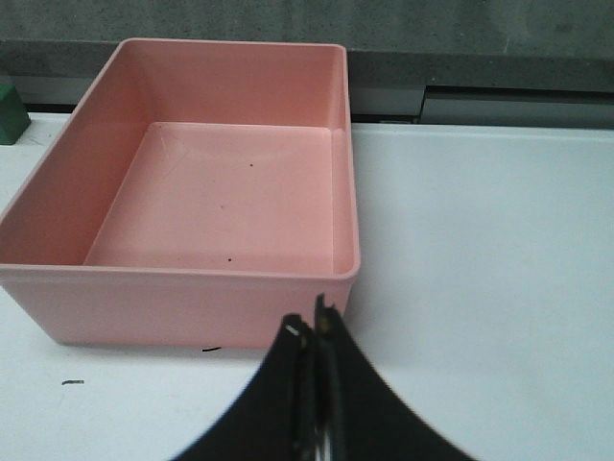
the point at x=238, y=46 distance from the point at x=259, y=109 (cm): 7.7
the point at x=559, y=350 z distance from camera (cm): 37.1
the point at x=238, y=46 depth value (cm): 50.7
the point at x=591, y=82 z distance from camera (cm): 53.8
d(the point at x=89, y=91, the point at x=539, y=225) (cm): 44.4
